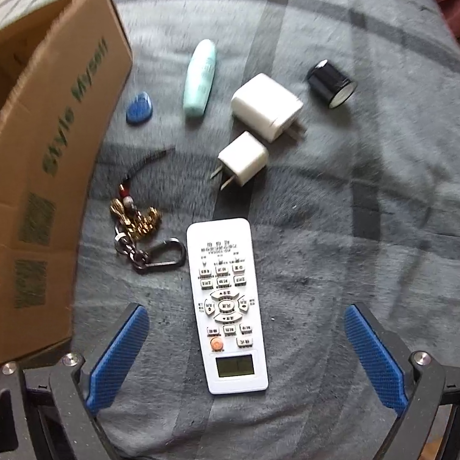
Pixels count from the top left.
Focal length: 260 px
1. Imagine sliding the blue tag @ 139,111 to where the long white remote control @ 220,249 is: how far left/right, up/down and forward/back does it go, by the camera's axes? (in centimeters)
Right by 8.1 cm, down by 12.5 cm, back by 2.2 cm.
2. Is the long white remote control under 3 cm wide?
No.
